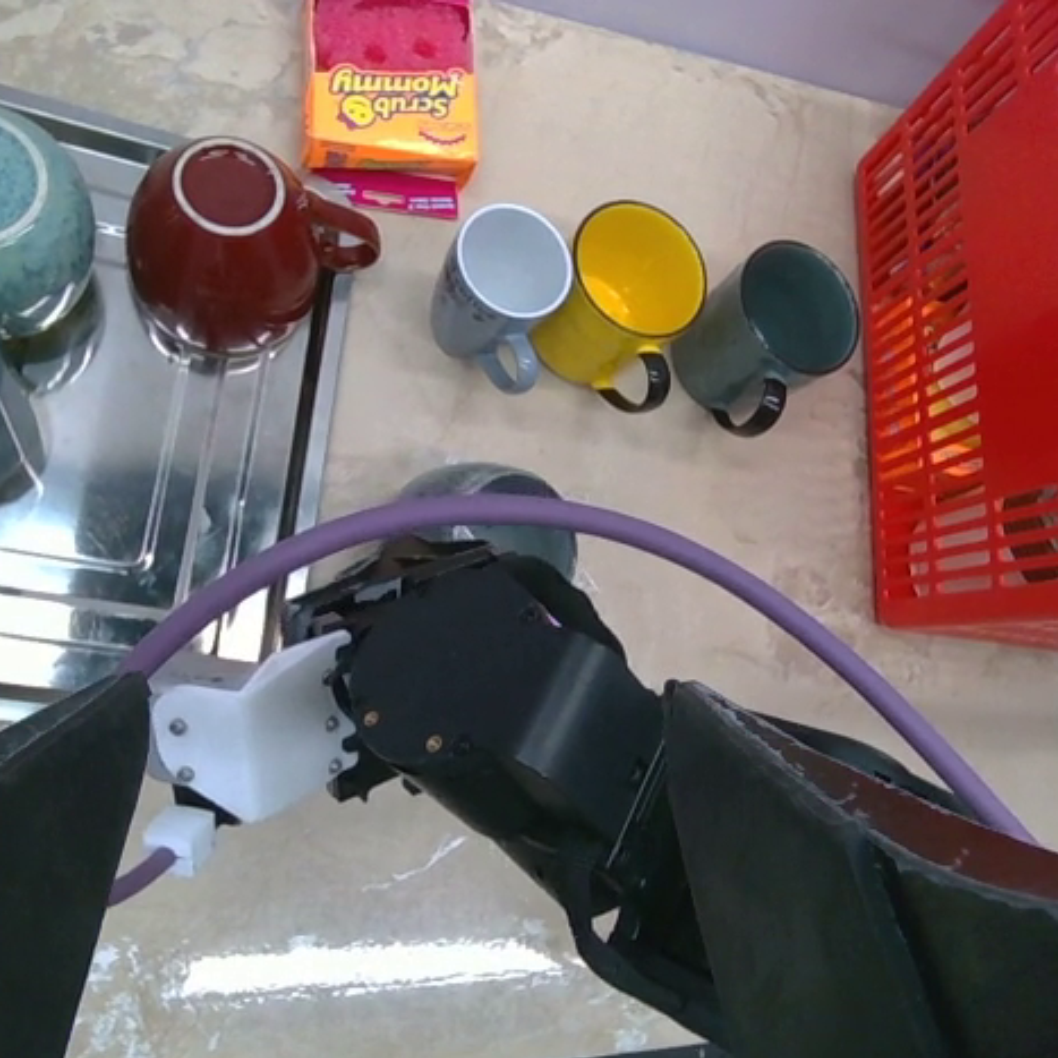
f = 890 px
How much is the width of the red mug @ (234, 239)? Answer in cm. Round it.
11 centimeters
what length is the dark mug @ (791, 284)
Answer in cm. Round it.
12 centimeters
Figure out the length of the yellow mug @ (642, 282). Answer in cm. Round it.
11 centimeters
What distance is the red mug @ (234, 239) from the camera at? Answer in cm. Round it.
45 centimeters
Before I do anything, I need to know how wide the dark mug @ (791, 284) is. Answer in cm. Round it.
8 centimeters
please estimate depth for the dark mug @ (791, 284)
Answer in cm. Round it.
58 centimeters
